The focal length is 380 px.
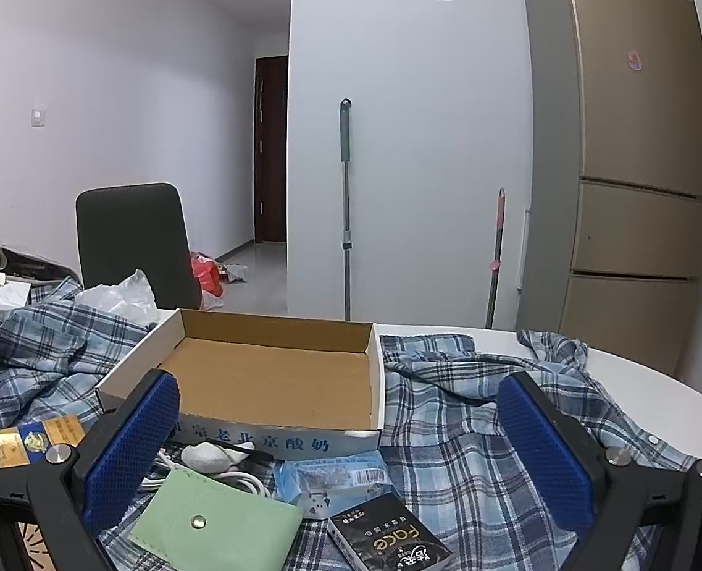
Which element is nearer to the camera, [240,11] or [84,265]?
[84,265]

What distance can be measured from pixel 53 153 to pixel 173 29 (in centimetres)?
148.2

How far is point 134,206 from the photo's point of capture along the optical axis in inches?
38.71

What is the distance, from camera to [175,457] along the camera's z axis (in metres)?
0.26

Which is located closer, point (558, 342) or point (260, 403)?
point (260, 403)

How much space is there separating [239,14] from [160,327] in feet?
12.53

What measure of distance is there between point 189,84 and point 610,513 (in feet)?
10.81

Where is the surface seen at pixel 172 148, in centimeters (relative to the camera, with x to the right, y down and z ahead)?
(-135.4, -102.9, 252.3)

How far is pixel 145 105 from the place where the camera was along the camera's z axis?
6.887ft

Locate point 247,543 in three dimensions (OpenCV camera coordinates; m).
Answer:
(-0.058, 0.153, 0.180)

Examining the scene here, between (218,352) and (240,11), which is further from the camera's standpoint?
(240,11)

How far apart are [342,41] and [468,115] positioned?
1.845 feet

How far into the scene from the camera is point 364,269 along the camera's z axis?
1488 mm

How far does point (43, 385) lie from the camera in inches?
11.36

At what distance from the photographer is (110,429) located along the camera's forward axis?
0.07m

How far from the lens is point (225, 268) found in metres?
3.10

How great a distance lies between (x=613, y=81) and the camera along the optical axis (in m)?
0.72

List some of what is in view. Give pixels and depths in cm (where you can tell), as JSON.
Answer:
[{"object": "dark chair", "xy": [133, 240], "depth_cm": 101.4}, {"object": "gold-and-blue packet", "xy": [34, 438], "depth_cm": 20.1}, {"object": "blue plaid shirt", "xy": [460, 469], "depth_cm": 25.8}, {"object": "green snap pouch", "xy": [220, 531], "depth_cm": 18.4}, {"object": "white cable", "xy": [220, 463]}, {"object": "blue tissue pack", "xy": [331, 478], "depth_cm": 22.7}]
